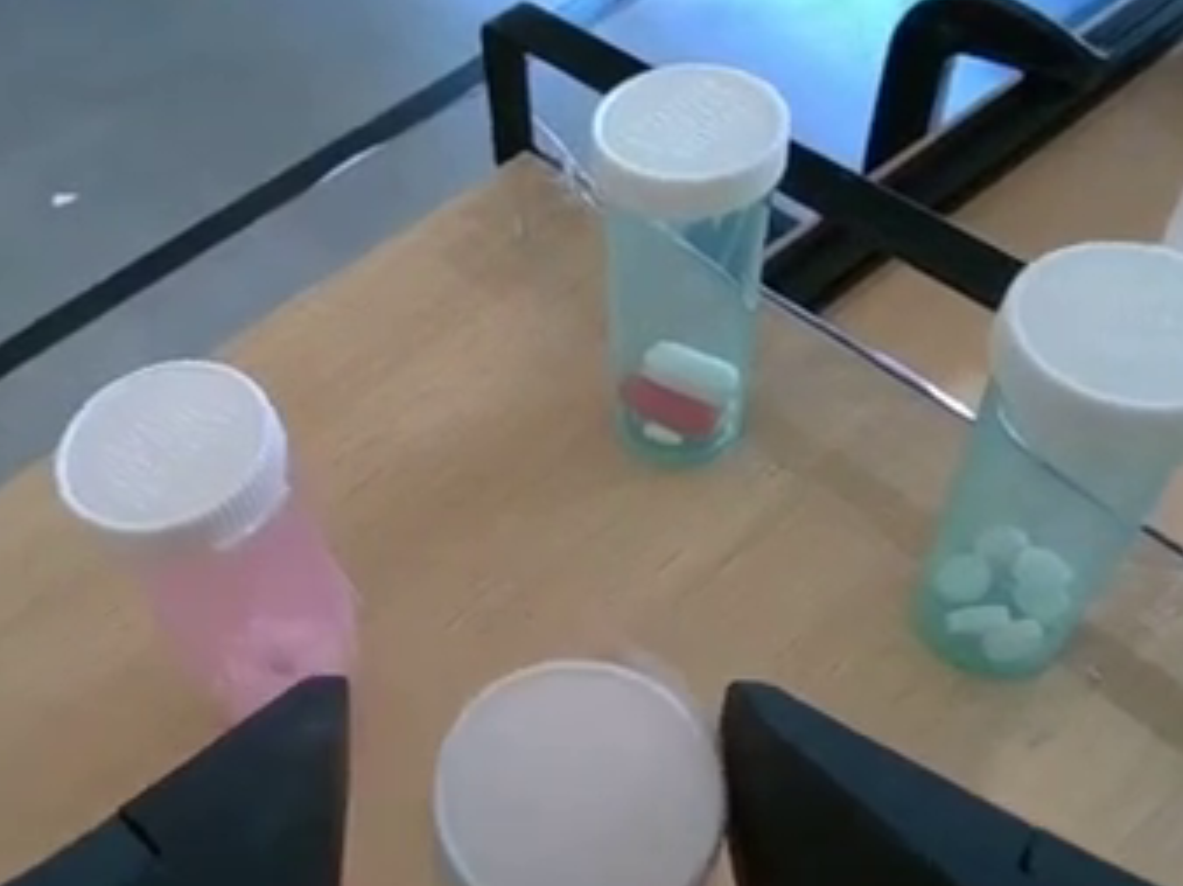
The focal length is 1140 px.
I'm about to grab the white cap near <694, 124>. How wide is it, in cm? 2.6
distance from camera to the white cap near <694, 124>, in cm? 15.8
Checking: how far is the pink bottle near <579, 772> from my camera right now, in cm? 10.4
